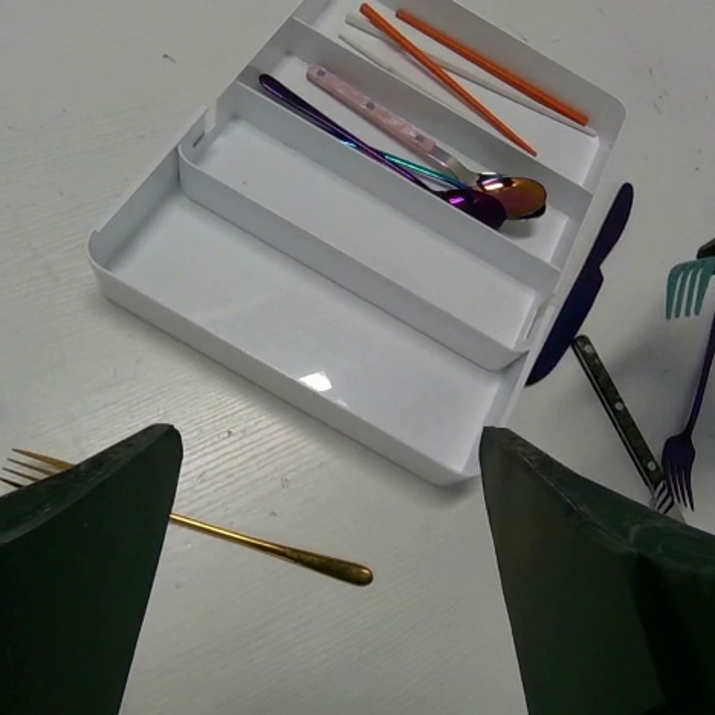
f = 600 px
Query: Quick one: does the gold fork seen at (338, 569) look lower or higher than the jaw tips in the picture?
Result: Lower
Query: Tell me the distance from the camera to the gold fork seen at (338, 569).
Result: 35.5 cm
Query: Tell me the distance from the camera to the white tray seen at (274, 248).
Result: 41.1 cm
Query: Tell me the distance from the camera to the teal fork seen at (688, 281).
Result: 34.1 cm
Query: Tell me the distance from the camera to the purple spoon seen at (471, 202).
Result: 43.1 cm
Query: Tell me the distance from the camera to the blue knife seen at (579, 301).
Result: 45.4 cm
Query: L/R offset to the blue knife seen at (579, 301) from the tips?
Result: 17.9 cm to the right
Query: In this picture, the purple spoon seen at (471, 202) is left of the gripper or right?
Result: Right
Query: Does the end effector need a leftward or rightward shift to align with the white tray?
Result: Left
